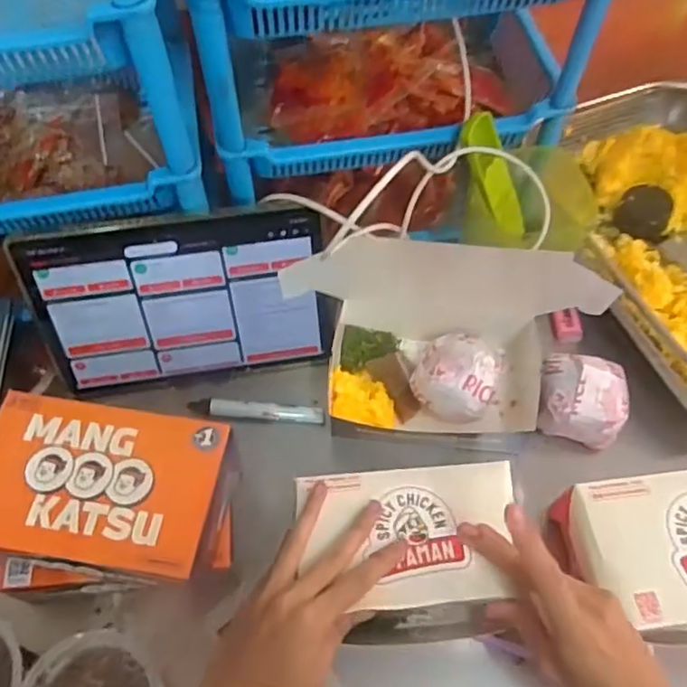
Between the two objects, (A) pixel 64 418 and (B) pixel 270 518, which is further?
(B) pixel 270 518

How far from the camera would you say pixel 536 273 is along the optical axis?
1.838 feet

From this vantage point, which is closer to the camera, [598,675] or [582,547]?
[598,675]

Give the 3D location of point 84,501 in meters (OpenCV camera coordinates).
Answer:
(-0.176, 0.107, 0.427)

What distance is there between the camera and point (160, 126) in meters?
0.453

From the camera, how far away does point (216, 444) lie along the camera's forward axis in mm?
450

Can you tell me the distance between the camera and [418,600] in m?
0.439

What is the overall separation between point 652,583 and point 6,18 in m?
0.615

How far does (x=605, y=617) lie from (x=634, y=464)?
9.18 inches

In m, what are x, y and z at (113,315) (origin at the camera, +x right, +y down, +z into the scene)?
(-0.202, -0.025, 0.553)

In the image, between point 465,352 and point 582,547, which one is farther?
point 465,352

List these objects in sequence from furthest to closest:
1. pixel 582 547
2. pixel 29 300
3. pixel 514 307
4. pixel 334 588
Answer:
pixel 514 307 > pixel 29 300 > pixel 582 547 > pixel 334 588

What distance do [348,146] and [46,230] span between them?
10.15 inches

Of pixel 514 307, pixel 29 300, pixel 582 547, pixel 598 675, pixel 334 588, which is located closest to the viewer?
pixel 598 675

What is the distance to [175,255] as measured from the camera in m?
0.529

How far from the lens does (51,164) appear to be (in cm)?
54.4

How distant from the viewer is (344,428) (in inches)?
22.19

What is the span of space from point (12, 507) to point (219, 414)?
0.633ft

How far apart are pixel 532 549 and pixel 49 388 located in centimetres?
44.0

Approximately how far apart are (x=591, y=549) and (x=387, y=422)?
0.196 m

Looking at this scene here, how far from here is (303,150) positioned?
0.530m

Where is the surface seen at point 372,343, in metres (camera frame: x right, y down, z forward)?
(0.029, 0.000, 0.614)

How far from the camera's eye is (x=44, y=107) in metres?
0.567
